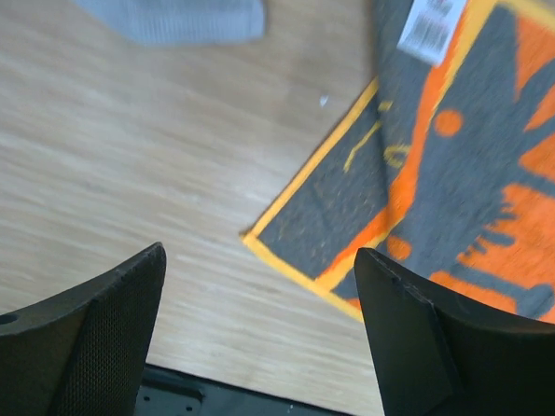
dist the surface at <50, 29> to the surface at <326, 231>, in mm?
222 millimeters
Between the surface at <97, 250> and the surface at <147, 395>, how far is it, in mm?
153 millimeters
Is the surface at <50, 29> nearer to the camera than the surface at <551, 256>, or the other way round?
the surface at <50, 29>
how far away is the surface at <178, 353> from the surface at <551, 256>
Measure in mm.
322 millimeters
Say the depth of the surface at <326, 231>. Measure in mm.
277 millimeters
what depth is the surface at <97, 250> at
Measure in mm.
277 millimeters
